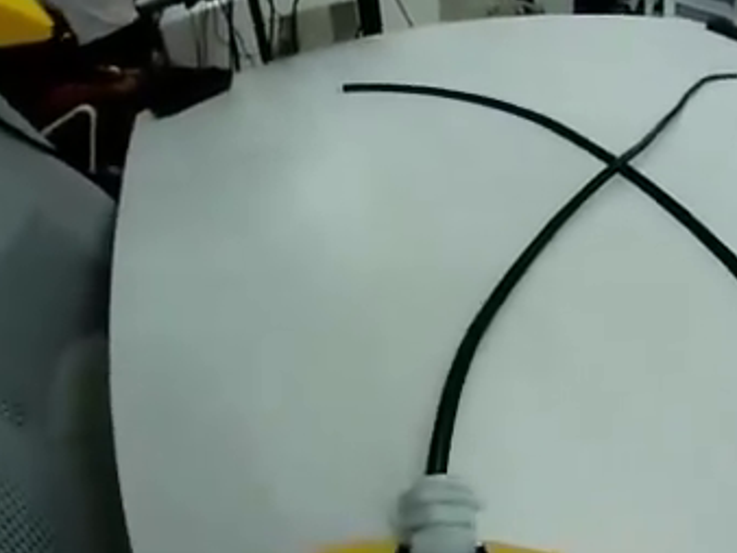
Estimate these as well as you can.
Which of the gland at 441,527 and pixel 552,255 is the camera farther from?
Pixel 552,255
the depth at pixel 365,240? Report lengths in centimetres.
Approximately 22.9 centimetres
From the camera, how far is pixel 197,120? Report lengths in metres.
Approximately 0.418 metres
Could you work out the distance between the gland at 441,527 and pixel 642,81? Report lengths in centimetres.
Approximately 46.1 centimetres
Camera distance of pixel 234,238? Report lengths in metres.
Approximately 0.251 metres
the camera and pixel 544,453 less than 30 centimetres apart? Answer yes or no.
Yes
